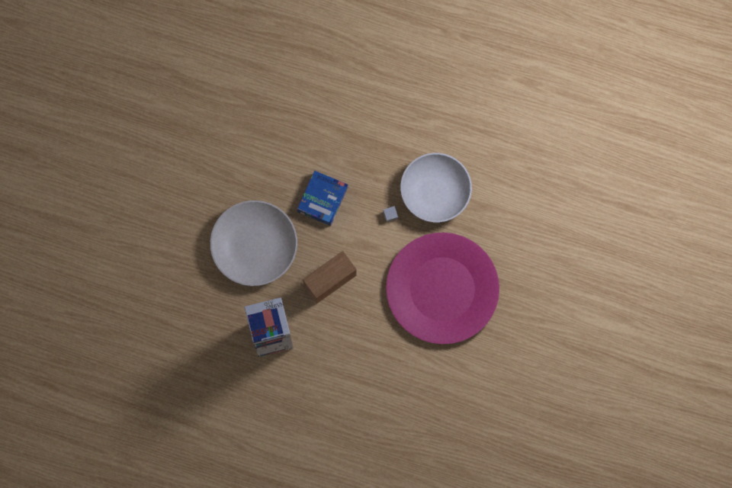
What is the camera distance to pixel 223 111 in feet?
10.46

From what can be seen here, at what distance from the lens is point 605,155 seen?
10.441 feet

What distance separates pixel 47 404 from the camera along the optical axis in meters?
3.07

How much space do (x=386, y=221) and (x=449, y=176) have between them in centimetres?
15.3

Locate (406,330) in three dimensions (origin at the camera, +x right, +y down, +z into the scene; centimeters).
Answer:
(7.8, 16.6, 308.9)

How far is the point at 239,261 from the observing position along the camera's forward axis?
3.13 meters

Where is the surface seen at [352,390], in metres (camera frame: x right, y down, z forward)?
(-0.025, 0.279, 3.084)

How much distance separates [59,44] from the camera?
10.540 ft

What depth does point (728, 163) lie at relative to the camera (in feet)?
10.44

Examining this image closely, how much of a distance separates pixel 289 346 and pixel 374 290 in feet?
0.66

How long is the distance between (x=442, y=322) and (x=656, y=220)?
46.7 cm

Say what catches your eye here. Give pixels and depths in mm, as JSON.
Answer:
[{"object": "plate", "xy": [442, 287], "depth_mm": 3121}, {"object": "box", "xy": [268, 327], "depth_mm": 2910}]

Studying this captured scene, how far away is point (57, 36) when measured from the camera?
3.22m

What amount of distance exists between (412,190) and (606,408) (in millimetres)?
562

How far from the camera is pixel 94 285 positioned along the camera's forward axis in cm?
311.7
